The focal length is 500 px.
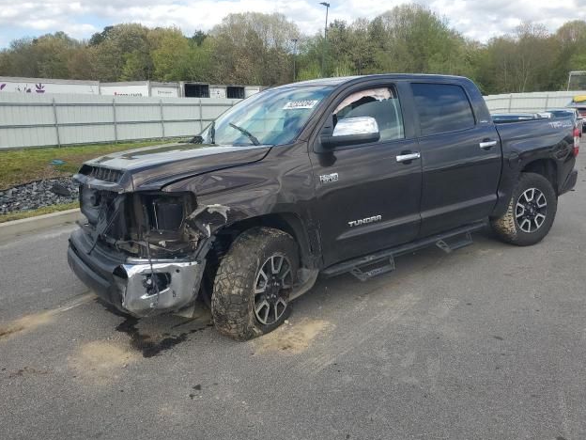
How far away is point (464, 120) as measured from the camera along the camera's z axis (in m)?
4.94

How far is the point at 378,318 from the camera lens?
13.1 ft

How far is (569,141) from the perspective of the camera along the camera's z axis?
19.1 feet

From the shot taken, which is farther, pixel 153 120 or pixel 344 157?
pixel 153 120

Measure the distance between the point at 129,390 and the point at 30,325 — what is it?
4.81 feet

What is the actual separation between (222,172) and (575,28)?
2620 inches

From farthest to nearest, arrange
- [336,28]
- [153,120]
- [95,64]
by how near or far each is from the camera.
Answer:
[95,64] > [336,28] > [153,120]

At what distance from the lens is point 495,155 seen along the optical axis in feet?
16.6

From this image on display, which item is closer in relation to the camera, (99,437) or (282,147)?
(99,437)

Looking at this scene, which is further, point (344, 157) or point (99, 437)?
point (344, 157)

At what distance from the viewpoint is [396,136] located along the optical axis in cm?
433

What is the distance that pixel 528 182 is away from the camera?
215 inches

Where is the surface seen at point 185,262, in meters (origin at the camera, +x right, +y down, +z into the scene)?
(-0.70, 0.28, 3.21)

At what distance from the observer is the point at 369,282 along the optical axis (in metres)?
4.77

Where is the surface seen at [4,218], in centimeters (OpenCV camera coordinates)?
(-429, -2, 737)

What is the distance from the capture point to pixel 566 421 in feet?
8.65

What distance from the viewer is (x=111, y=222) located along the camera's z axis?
11.0ft

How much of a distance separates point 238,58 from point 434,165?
63.7 metres

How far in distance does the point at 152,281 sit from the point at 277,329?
1091mm

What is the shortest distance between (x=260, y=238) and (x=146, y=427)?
1422 mm

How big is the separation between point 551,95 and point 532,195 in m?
33.4

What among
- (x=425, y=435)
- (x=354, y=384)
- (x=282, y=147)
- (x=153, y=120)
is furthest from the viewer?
(x=153, y=120)

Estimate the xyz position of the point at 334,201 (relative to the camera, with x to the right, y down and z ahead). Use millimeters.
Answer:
(324, -142, 3855)
